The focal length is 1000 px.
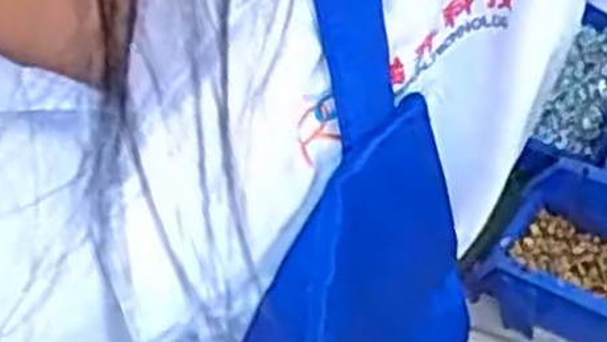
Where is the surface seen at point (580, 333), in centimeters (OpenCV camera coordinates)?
(17.8, 10.5, 63.3)

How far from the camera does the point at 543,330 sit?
2.110 ft

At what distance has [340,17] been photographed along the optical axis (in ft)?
0.850

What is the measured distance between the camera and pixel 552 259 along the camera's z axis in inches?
26.04

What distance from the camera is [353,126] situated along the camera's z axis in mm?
278

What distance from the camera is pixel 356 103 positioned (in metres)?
0.275

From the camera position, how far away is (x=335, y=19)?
26.0cm

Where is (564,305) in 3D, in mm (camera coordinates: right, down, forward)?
(168, 87, 635)

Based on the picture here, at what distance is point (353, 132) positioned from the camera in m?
0.279

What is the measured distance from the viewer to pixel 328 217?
0.283 meters

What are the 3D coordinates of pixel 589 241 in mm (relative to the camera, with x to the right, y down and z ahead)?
(194, 48, 670)

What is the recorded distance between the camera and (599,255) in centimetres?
66.3
